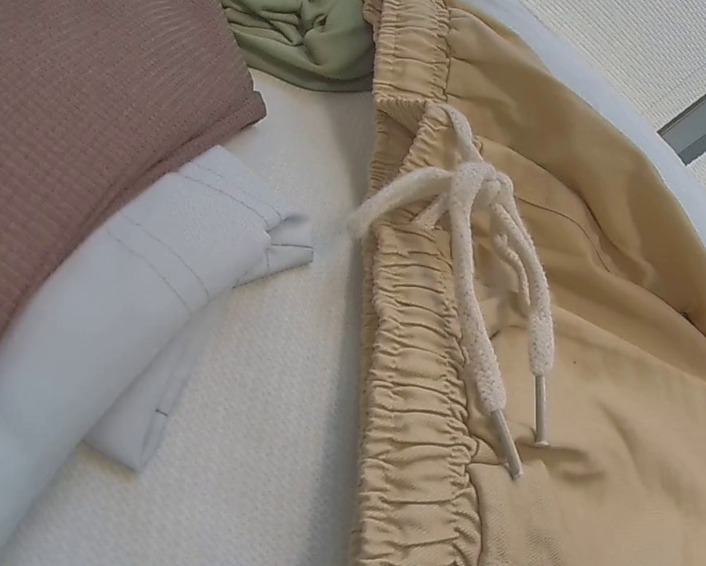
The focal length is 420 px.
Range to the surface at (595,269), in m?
0.174 m or so.
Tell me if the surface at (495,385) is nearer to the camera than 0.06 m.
no
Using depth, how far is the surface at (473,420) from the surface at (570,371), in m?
Close to 0.074 m.
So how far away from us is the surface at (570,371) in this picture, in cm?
Looks like 15.6 cm.
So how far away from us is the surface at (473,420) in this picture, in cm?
Depth: 11.0 cm.
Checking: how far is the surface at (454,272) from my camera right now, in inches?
About 4.9 in.
